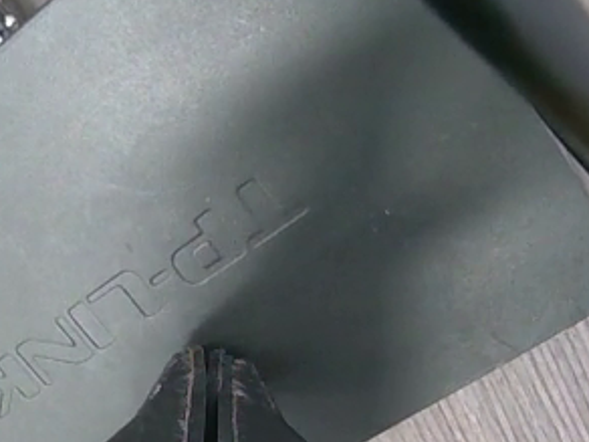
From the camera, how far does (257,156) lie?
13.8cm

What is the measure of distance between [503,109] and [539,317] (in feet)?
0.12

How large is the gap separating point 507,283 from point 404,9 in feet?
0.17

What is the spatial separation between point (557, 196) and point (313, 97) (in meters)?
0.04

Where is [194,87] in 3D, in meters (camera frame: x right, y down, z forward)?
(-0.017, -0.022, 0.135)

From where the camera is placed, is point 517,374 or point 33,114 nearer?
point 33,114

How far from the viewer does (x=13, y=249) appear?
0.14m

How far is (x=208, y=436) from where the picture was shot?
103 millimetres

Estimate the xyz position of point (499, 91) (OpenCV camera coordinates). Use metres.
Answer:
(0.033, -0.021, 0.133)

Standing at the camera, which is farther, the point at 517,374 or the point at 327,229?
the point at 517,374

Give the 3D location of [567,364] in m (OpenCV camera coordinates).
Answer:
(0.062, 0.033, 0.182)

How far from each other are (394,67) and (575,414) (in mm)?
100

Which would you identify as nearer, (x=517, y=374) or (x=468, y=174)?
(x=468, y=174)

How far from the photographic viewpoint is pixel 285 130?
13.6 centimetres

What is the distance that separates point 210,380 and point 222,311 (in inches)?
0.89

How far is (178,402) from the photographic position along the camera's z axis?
0.11m

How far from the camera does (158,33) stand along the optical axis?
0.434 ft

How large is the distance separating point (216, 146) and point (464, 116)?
0.04m

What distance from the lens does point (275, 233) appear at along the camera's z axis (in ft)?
0.46

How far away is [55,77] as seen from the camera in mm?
135

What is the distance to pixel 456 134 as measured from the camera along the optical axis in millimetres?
135
